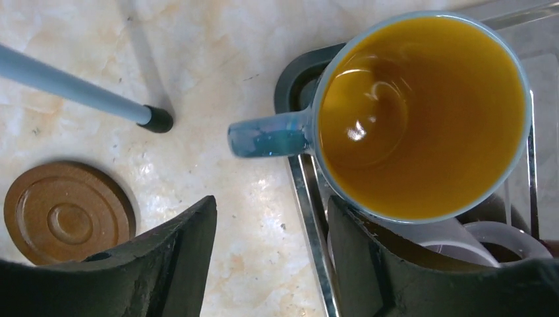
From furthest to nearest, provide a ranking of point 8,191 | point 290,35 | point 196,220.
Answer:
point 8,191 → point 290,35 → point 196,220

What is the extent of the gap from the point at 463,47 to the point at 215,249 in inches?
9.19

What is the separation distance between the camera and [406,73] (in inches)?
6.93

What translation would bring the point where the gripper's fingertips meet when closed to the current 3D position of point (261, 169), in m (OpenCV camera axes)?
(-0.011, -0.013, 0.091)

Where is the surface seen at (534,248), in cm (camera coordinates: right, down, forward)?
(17.0, 5.9, 18.8)

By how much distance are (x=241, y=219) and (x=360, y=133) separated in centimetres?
12.4

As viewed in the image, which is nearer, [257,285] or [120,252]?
[120,252]

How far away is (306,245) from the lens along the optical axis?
0.255m

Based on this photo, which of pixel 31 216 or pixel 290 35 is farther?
pixel 31 216

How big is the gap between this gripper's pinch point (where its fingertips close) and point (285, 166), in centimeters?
9.1

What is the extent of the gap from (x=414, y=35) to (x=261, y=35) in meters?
0.120

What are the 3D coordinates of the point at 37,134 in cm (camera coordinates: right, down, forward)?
(-20.4, -2.2, 23.7)

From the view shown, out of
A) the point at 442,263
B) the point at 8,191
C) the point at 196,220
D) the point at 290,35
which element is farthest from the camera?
the point at 8,191

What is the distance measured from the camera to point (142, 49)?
0.219m

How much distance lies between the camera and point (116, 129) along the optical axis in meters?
0.234

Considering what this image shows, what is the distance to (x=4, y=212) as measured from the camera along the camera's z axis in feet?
0.798

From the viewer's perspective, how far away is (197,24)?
214 mm

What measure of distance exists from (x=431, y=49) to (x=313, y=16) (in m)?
0.103

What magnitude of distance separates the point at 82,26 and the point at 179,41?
0.249ft

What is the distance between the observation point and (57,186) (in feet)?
0.780

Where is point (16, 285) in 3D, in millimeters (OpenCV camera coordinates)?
(-35, 17, 38)

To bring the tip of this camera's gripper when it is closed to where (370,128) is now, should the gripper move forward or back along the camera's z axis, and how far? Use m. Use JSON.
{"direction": "forward", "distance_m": 0.061}

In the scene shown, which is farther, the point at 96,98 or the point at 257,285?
the point at 257,285

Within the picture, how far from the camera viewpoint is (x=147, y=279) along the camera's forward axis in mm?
68

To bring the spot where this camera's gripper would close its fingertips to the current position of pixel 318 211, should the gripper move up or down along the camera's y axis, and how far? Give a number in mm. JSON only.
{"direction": "down", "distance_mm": 23}

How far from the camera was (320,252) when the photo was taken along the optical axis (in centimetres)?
25.6

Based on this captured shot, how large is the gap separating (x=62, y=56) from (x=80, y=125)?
0.055 meters
